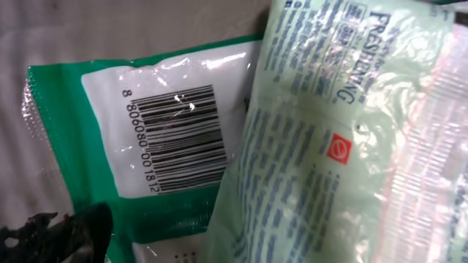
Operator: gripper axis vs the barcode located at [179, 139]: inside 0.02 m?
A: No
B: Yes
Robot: A
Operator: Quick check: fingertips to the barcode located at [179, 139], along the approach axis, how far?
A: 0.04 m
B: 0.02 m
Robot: A
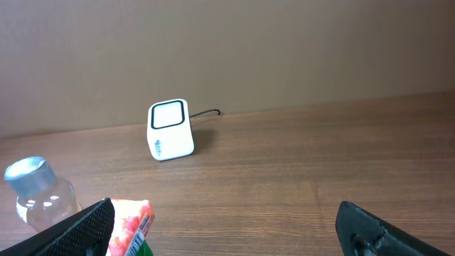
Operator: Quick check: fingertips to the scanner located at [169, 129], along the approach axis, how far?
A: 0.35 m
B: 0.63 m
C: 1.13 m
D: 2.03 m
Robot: A
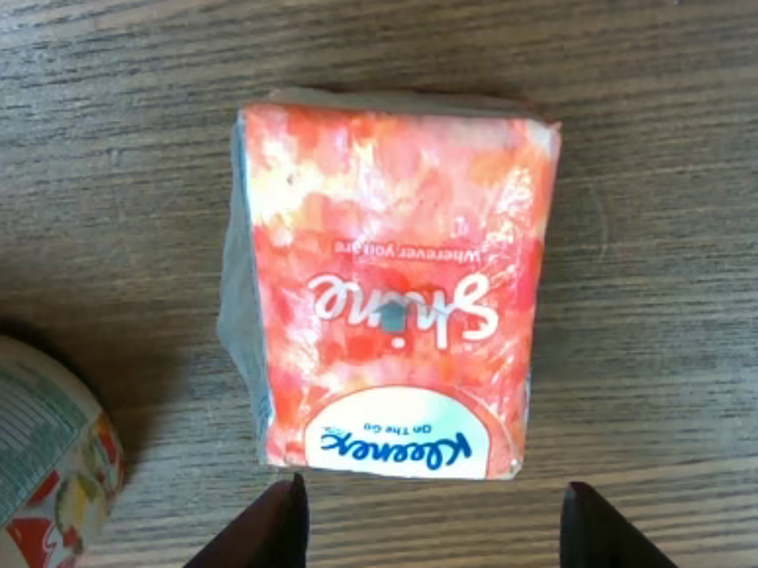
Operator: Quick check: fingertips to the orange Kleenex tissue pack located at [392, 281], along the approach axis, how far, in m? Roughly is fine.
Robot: 0.02 m.
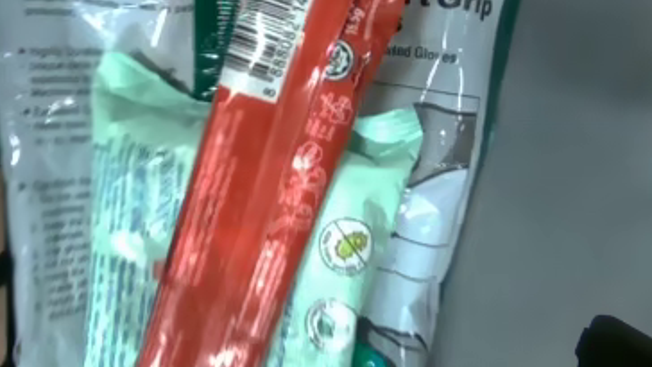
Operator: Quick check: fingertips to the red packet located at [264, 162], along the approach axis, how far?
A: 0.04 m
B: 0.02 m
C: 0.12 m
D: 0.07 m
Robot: A
